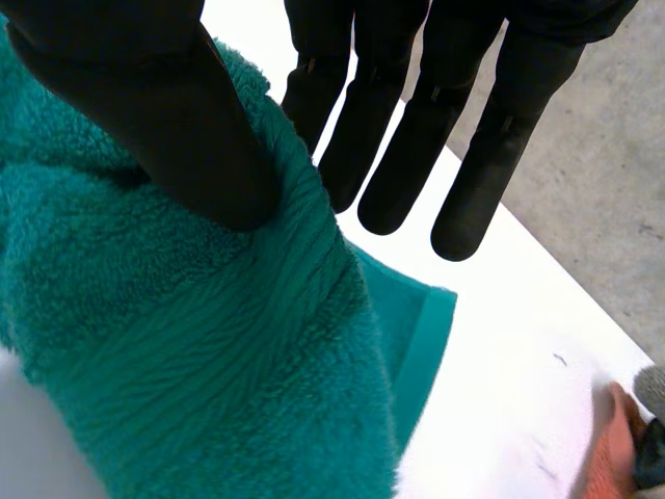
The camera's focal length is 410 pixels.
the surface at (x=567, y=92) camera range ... 19.9 inches
